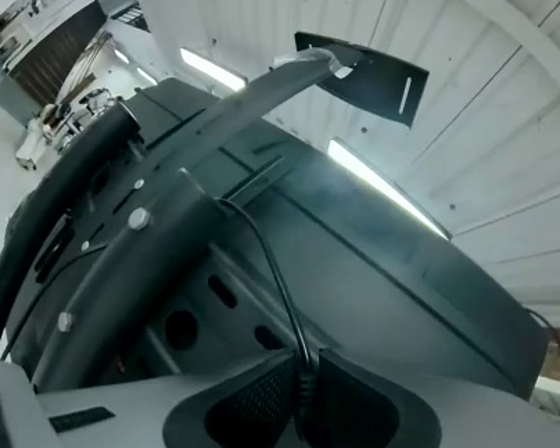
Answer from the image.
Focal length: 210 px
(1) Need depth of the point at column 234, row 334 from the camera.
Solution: I'd estimate 13.2 cm.
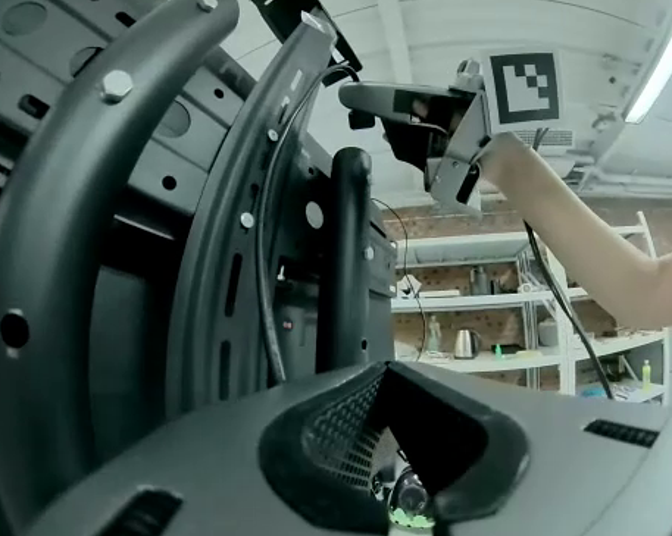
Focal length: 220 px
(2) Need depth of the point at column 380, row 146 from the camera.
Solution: I'd estimate 193.7 cm.
